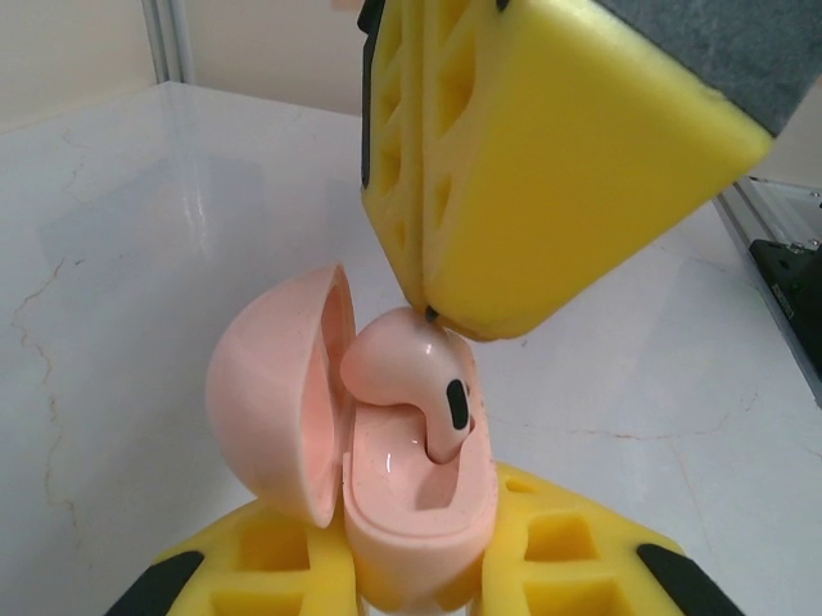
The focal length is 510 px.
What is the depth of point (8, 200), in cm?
39.2
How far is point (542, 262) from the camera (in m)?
0.058
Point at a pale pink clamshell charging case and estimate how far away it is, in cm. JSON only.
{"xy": [296, 436], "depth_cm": 5.5}
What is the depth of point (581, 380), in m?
0.296
